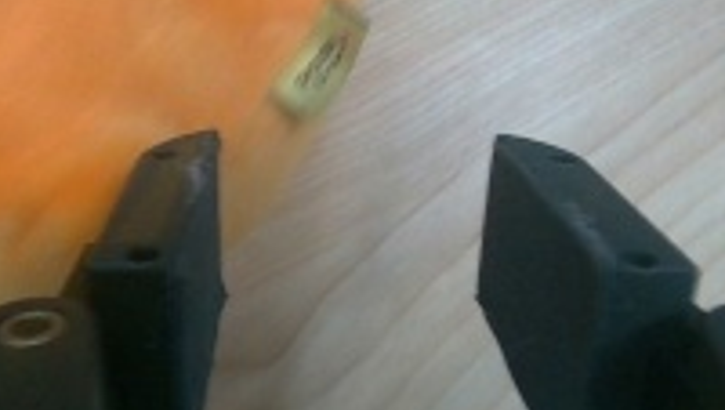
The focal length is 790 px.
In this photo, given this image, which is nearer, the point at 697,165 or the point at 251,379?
the point at 251,379

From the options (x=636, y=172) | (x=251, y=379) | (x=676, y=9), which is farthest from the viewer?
(x=676, y=9)

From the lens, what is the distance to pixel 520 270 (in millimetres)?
98

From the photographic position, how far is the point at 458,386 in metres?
0.158

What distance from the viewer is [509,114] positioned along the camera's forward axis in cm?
18.5

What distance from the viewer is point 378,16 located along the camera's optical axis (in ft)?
0.643

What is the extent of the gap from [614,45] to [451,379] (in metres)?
0.092

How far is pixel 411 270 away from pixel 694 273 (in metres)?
0.092

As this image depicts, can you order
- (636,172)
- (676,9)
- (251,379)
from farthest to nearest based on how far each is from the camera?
(676,9)
(636,172)
(251,379)

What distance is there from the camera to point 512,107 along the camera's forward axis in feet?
0.609

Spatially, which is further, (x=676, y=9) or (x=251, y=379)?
(x=676, y=9)

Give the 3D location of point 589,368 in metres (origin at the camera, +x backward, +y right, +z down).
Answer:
(-0.081, 0.022, 0.016)

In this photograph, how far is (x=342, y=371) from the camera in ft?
0.517

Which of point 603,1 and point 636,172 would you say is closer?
point 636,172

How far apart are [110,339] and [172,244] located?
1.1 cm

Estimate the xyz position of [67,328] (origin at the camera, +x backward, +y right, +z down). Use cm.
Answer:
(-7.1, -2.7, 1.1)

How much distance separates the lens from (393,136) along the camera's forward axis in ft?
0.595

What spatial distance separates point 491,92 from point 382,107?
0.026 m

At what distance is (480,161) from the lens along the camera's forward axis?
0.588 ft

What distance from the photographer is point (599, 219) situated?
0.283 ft

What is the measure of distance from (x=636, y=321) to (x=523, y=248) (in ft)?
0.066

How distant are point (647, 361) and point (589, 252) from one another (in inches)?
0.47

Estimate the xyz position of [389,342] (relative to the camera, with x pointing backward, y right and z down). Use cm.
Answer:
(-16.1, 0.5, 2.8)
